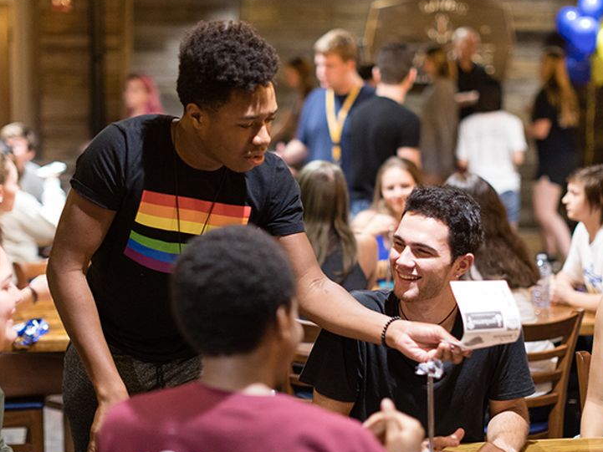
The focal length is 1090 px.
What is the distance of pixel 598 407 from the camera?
3.01 meters

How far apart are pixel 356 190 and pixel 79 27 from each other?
3203 millimetres

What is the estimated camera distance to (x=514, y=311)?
2068 millimetres

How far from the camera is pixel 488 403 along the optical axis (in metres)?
2.73

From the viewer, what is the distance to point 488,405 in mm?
2732

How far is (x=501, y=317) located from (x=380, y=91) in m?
4.71

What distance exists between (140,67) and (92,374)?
723 cm

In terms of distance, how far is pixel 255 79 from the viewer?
2.28 meters

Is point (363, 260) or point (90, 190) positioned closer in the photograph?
point (90, 190)

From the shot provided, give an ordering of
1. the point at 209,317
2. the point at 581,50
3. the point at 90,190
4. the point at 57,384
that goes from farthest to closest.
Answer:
the point at 581,50
the point at 57,384
the point at 90,190
the point at 209,317

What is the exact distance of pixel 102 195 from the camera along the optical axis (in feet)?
7.87

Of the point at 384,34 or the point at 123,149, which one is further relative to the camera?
the point at 384,34

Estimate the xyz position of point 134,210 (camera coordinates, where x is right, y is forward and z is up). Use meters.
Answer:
(-0.37, 2.45, 0.04)

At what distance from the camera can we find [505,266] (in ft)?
13.3

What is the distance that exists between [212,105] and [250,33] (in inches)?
6.8

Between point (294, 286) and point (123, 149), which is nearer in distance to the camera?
point (294, 286)

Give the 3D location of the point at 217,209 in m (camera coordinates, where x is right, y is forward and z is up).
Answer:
(-0.19, 2.51, 0.04)

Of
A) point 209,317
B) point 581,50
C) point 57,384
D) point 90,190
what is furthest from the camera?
point 581,50

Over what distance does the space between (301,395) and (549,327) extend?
1015 millimetres

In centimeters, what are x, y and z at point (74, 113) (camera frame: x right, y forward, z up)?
(-176, 850, 87)

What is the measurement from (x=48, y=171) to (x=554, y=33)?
17.1 ft

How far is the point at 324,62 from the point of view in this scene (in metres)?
6.30

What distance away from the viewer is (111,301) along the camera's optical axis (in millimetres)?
2547
